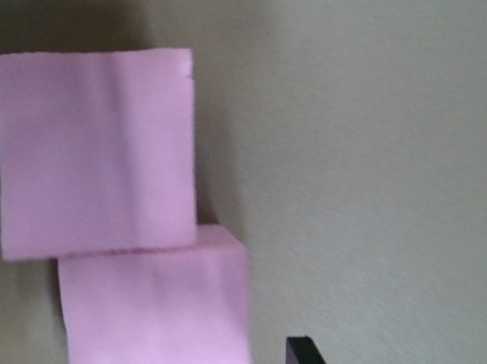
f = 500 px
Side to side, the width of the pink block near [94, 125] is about 5.9 cm.
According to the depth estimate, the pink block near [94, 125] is 15.3 cm from the camera.
